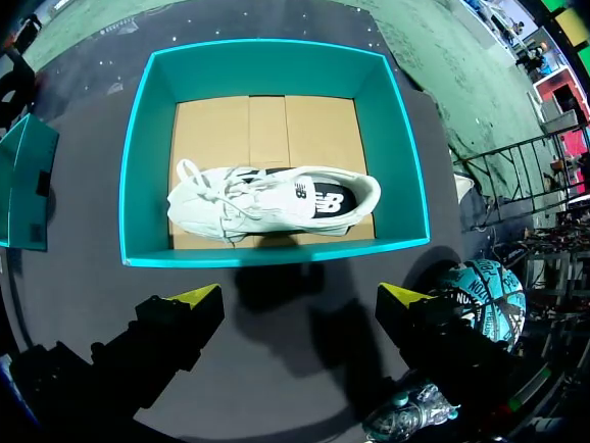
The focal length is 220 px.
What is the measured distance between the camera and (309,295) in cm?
34.9

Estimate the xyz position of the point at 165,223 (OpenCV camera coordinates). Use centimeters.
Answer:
(-20.9, 0.5, 30.7)

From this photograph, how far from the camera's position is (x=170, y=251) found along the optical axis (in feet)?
0.897

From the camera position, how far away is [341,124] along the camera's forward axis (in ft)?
1.234

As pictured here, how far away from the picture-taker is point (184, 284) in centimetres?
31.6

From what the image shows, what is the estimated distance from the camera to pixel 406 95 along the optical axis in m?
0.425

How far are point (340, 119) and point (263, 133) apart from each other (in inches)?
5.88

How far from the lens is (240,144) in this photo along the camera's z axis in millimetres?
343

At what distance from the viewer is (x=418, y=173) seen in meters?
0.244

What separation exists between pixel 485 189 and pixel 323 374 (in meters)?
2.100

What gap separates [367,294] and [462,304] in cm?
17.6

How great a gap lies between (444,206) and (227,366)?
0.564 meters

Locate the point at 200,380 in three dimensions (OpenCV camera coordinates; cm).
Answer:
(-18.0, 30.5, 30.1)

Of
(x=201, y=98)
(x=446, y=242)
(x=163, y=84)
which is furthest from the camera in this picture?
(x=446, y=242)

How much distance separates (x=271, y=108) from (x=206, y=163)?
152 mm

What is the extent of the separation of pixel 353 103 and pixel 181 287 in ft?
1.552

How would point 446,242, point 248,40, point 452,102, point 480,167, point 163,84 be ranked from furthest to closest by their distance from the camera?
point 452,102 → point 480,167 → point 446,242 → point 163,84 → point 248,40

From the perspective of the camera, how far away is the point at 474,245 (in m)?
1.371

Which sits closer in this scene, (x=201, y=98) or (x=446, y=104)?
(x=201, y=98)

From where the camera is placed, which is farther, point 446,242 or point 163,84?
point 446,242

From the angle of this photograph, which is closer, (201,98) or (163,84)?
(163,84)

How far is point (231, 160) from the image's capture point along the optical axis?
0.339m

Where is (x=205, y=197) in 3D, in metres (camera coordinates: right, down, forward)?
(-0.107, -0.028, 0.244)
